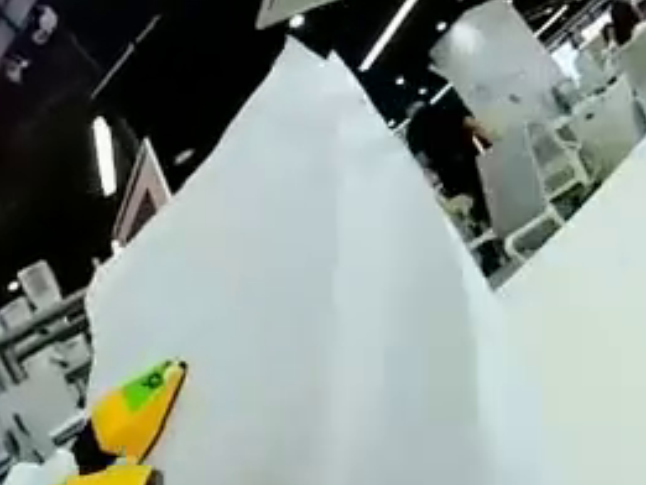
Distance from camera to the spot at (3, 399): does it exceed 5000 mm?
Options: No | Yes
No
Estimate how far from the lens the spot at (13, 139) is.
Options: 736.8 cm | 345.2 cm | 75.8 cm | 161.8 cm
75.8 cm
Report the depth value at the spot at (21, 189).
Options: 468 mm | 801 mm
801 mm
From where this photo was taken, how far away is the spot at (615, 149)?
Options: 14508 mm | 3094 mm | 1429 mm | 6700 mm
3094 mm
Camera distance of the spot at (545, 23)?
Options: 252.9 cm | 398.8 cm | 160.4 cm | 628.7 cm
628.7 cm
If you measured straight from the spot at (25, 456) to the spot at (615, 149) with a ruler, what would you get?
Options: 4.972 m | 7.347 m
4.972 m
